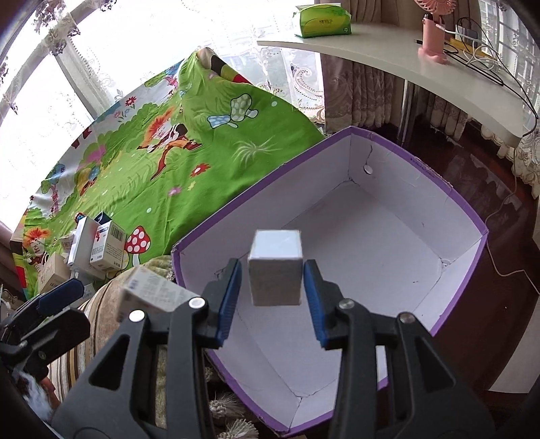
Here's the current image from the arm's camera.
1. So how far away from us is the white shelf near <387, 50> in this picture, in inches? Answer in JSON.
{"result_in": 9.7}
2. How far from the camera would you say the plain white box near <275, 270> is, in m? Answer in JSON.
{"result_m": 0.110}
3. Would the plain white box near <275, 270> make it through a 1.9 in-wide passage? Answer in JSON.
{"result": true}
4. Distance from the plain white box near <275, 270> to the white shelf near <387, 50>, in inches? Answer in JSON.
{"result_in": 15.9}
